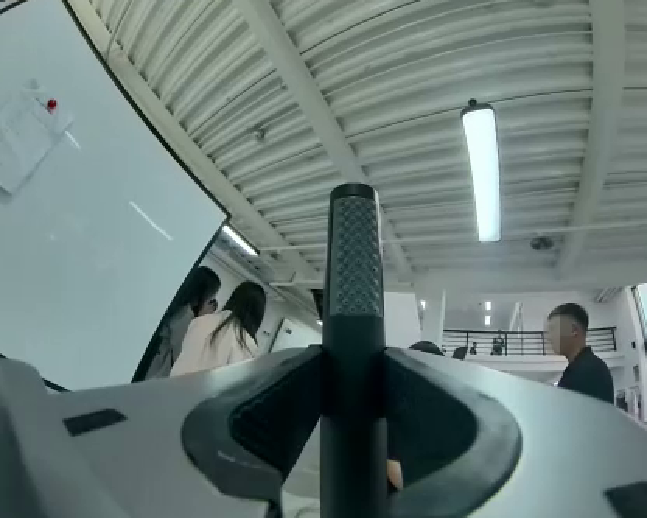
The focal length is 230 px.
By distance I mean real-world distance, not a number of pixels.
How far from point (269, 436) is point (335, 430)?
4.1cm

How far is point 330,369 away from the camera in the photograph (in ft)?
0.335

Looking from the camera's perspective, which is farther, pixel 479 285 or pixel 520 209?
pixel 479 285

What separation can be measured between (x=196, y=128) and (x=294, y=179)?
4.072 feet

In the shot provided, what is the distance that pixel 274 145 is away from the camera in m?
2.092

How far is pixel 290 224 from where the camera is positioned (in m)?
3.164

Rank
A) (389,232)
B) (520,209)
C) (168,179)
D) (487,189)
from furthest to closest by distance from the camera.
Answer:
(389,232) > (520,209) > (487,189) > (168,179)

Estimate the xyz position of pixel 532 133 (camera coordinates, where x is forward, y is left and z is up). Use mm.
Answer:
(1084, -1407, 839)

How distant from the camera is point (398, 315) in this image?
3261 mm

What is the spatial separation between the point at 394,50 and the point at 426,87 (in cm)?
31.9

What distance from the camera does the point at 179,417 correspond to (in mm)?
53

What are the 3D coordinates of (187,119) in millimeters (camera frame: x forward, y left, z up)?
(2122, 1505, 1453)

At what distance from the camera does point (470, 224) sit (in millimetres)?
2040

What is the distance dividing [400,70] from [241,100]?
1.367m

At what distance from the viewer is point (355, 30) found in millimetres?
1028

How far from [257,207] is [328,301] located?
10.417 feet

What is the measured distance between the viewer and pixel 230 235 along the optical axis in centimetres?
315.4

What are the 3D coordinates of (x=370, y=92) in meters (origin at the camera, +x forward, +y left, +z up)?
(1.356, -0.304, 1.142)

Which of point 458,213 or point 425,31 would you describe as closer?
point 425,31

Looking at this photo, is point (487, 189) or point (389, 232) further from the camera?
point (389, 232)

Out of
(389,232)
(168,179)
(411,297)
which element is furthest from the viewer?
(411,297)

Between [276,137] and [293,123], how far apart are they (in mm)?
261

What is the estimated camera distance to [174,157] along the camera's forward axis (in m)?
0.793
